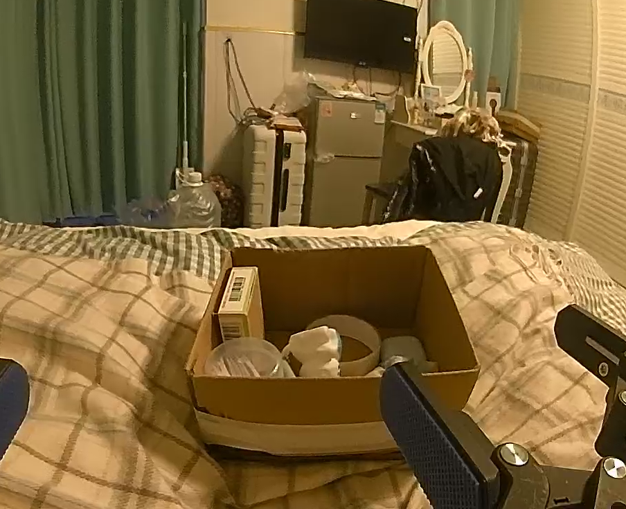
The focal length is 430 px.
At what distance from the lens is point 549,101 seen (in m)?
2.209

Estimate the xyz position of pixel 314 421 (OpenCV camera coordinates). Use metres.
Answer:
(0.005, 0.109, 0.267)

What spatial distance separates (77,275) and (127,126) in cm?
177.0

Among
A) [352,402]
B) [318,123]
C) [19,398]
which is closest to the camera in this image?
[19,398]

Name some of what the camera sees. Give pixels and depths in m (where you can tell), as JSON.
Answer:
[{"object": "open cardboard box", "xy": [331, 395], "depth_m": 0.257}, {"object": "tape ring", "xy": [355, 343]}, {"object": "barcode", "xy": [238, 289], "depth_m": 0.339}, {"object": "clear lid", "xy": [244, 361]}, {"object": "plaid blanket", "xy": [82, 323], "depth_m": 0.317}]

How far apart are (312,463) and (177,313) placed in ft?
0.667

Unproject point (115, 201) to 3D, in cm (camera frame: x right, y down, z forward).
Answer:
(-99.9, -27.0, 199.0)

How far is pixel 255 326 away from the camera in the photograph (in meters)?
0.344

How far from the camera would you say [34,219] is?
5.415 feet

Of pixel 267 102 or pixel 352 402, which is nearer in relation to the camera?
pixel 352 402

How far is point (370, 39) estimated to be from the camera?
81.25 inches

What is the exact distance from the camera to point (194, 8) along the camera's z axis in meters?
1.755

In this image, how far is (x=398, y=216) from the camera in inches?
59.88

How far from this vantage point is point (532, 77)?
2298 millimetres

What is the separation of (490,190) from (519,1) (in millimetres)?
1774

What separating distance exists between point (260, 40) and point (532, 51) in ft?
5.745

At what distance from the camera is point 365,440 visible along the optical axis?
0.280 metres

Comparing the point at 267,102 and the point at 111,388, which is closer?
the point at 111,388
